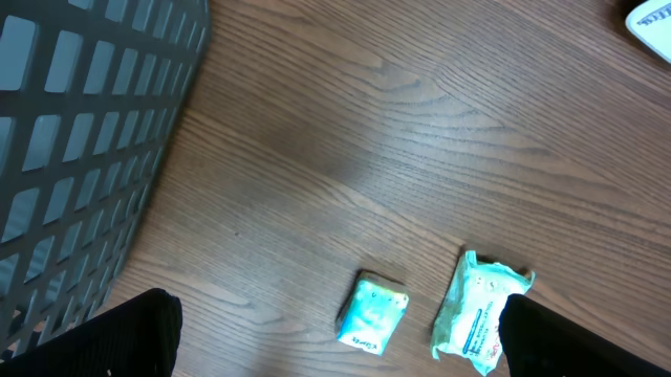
Q1. Along whichever side is longest, how long is the small teal packet near 373,309? I need it in centimetres. Number only.
A1. 7.6

Q2. How wide is the small teal packet near 373,309 from the gripper's point of view? I need it in centimetres. Number only.
A2. 5.3

Q3. What's the camera's distance to the small teal packet near 373,309? I need it in centimetres. Number only.
A3. 33.8

Q4. what is distance between the small teal packet near 373,309 and the crinkled bag near 483,284
I need it in centimetres. Number only.
A4. 11.2

Q5. Along the viewing direction, how far away is the crinkled bag? I need it in centimetres. Number only.
A5. 33.6

